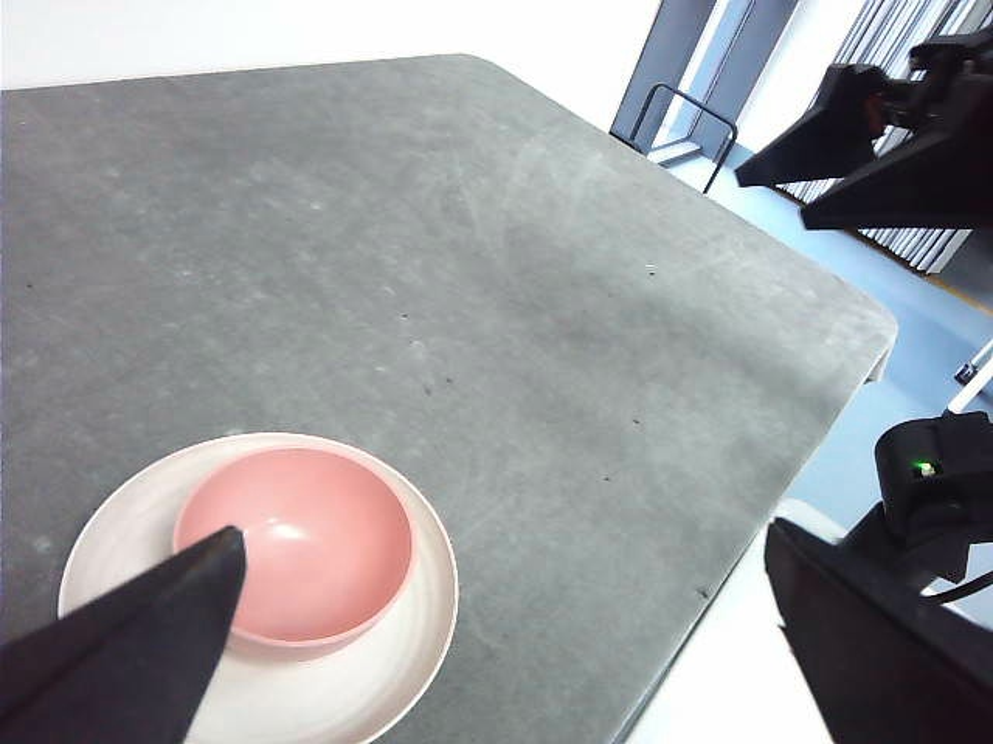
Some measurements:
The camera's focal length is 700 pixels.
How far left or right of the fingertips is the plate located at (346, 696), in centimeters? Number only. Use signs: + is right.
-8.5
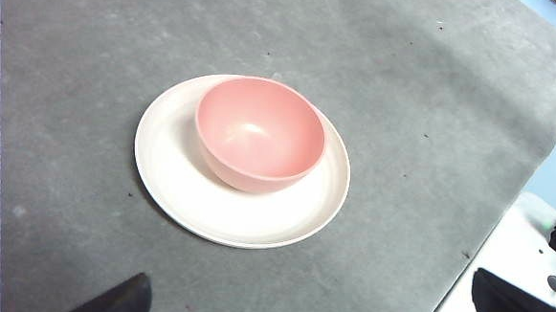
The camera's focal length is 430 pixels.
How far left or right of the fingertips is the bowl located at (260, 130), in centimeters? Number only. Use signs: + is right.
-5.6
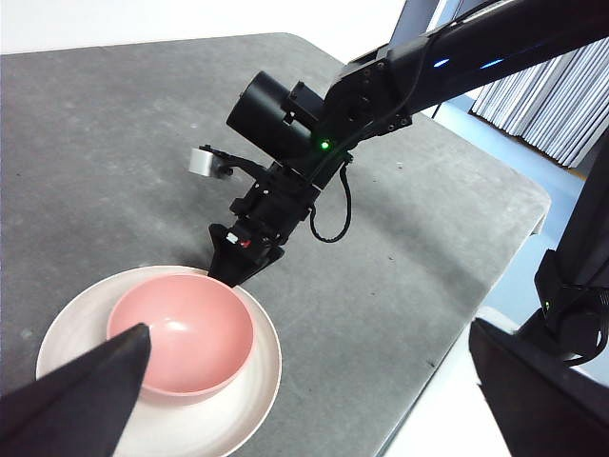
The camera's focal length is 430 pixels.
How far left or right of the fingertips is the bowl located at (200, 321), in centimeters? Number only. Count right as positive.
-10.8
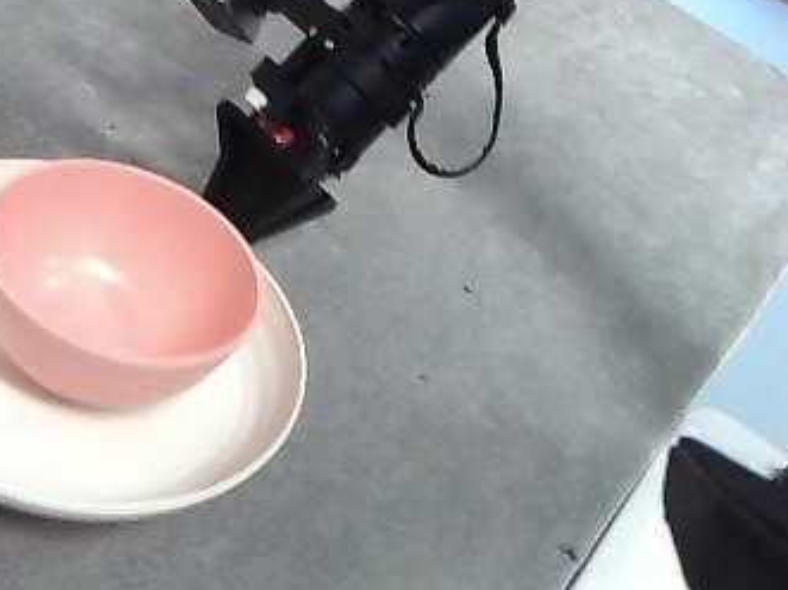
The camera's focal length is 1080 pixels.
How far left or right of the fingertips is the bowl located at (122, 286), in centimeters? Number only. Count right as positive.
-7.0
